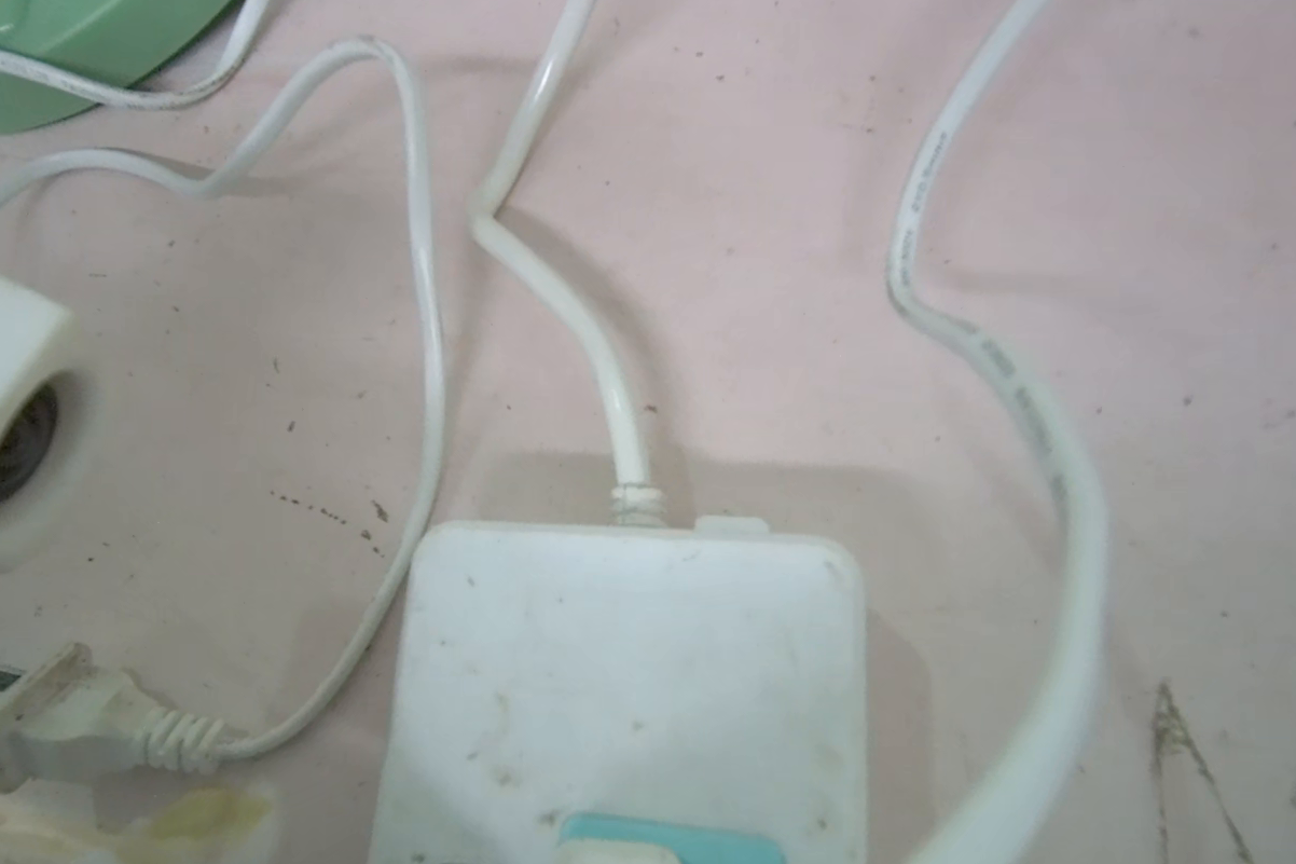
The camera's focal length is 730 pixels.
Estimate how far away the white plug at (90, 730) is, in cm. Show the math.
Real span ≈ 2.9 cm
Edges: (82, 645), (95, 778)
Span in pixels = √((95 − 82)² + (778 − 645)²) = 134 px
Depth = focal length × real span ÷ span in pixels = 730 × 2.9 ÷ 134 = 15.8 cm
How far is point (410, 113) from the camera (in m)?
0.185
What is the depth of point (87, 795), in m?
0.161
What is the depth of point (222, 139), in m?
0.206
